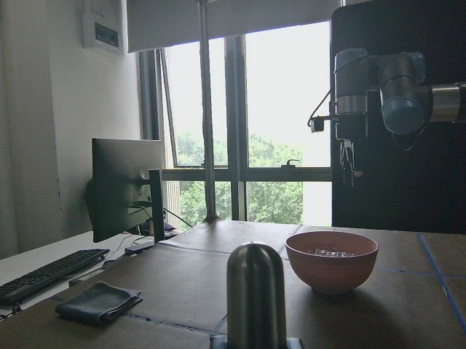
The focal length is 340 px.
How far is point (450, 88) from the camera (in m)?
0.674
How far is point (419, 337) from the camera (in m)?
0.540
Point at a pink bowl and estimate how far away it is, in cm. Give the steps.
Location: (333, 262)
Edges: (290, 262), (374, 262)
Size in pixels = 374 − 290 = 84 px
Physical size ≈ 16.7 cm
Depth = focal length × physical size / size in pixels = 340 × 16.7 / 84 = 67.6 cm
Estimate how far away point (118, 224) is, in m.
1.170
